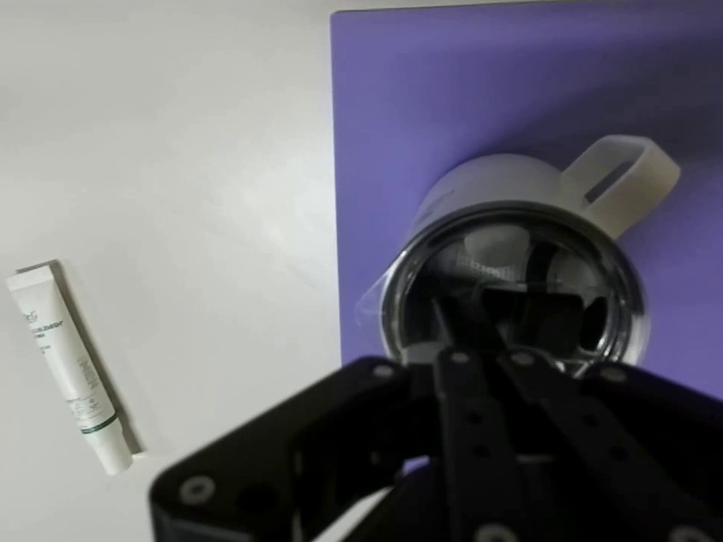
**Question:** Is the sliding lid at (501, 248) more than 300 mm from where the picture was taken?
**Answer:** No

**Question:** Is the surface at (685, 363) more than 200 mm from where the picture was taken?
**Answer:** Yes

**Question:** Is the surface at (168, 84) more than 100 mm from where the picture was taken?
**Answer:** Yes

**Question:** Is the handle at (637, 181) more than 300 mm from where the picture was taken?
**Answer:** No

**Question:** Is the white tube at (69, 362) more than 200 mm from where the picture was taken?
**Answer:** Yes

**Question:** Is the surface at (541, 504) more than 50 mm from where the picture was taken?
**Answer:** Yes

